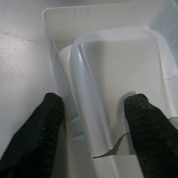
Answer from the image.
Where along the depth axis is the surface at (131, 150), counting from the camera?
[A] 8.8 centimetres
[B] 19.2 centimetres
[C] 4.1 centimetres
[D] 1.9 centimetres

A

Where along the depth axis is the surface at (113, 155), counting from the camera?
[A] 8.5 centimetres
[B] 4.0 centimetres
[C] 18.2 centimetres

A

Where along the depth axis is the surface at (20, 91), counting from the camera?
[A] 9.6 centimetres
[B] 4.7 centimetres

A

